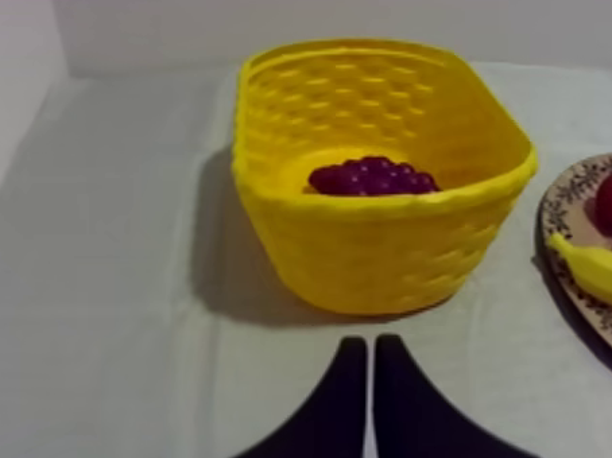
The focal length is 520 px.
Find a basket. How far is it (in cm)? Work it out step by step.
Position in the image: (376, 253)
Endpoints: (233, 177), (533, 177)
Apparent size = 533 - 233 = 300 px
Real size ~ 17.6 cm
Depth = focal length * real size / apparent size = 520 * 17.6 / 300 = 30.5 cm
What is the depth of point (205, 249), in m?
0.404
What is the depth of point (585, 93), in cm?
63.1
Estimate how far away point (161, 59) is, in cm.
65.2
